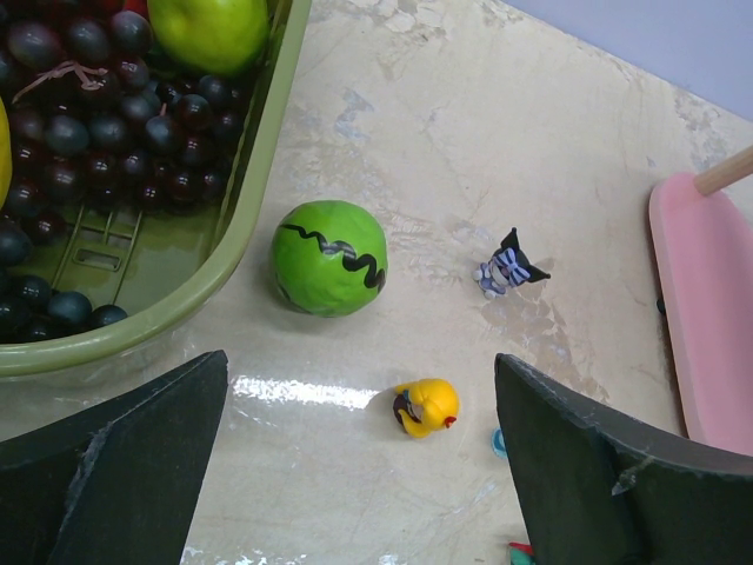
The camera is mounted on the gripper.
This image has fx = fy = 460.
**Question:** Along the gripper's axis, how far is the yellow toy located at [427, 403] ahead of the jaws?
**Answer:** The forward offset of the yellow toy located at [427, 403] from the gripper's fingertips along the gripper's pointing direction is 0.064 m.

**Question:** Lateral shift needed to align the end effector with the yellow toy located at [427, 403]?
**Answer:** To be in line with the yellow toy located at [427, 403], the fingertips should slide 0.037 m to the right.

